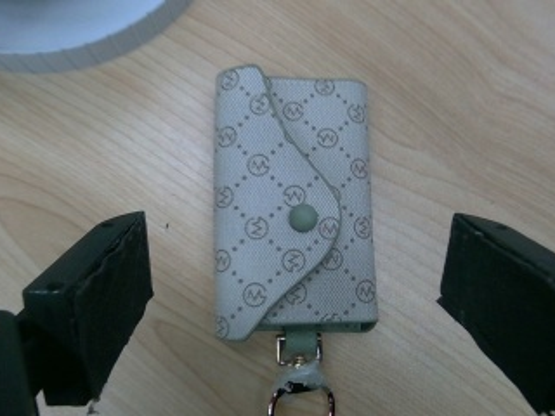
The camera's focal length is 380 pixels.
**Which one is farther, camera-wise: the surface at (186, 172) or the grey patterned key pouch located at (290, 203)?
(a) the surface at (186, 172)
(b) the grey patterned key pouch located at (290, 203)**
a

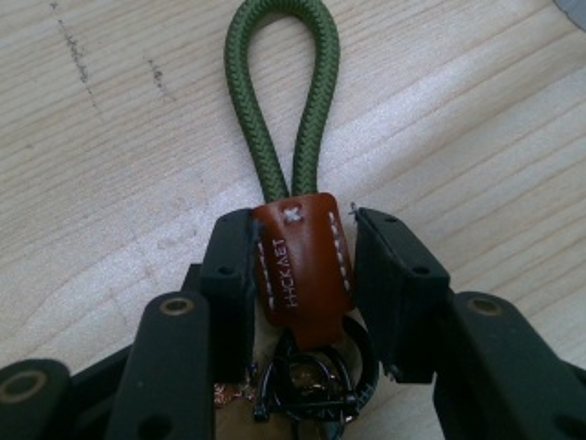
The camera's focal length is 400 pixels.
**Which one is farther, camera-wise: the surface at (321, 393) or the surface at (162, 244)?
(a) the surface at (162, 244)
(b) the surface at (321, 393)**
a

